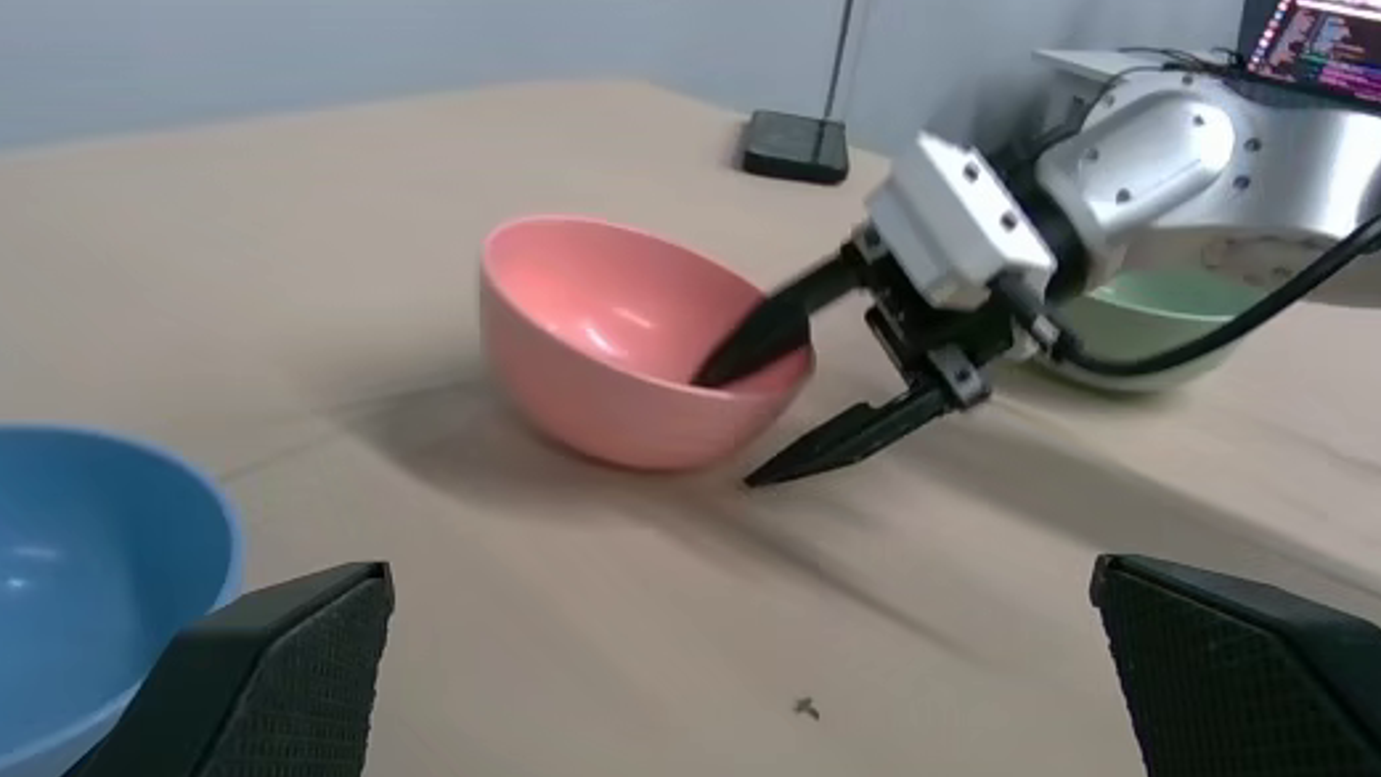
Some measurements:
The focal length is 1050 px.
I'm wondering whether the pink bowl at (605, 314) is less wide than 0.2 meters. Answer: Yes
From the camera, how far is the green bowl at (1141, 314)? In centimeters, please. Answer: Around 46 centimeters.
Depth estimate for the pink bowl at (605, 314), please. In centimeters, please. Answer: Roughly 43 centimeters.
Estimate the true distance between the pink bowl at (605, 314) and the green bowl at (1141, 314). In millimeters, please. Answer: ~236 millimeters
